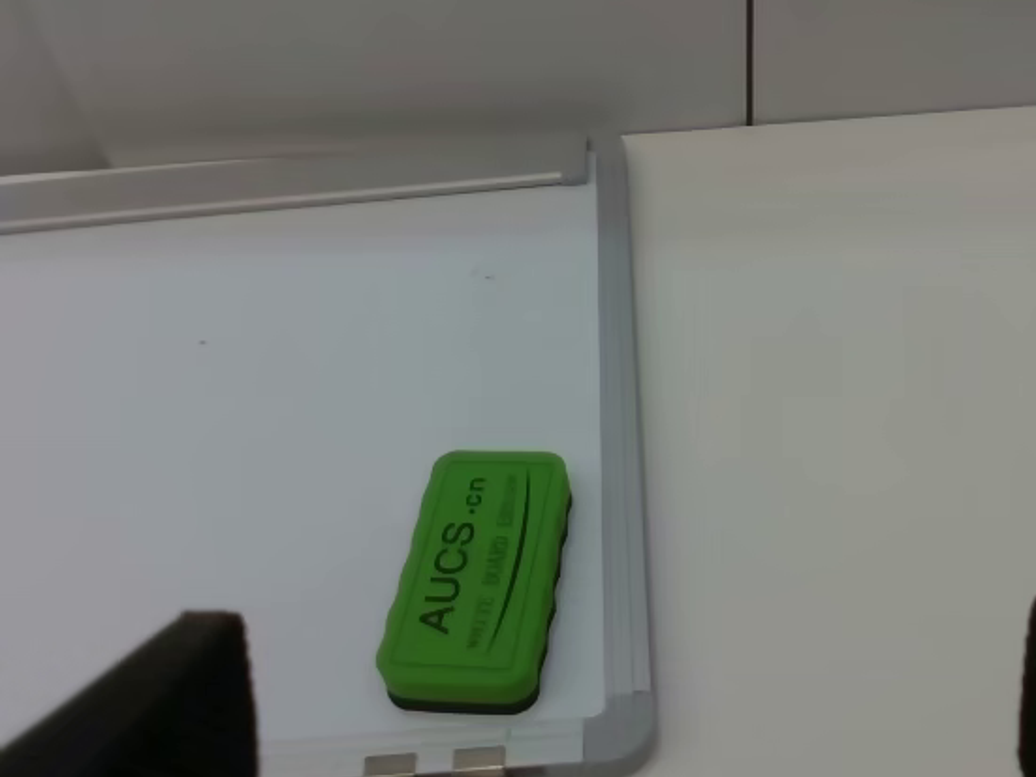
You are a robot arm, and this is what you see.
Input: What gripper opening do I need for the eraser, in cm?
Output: 5.8
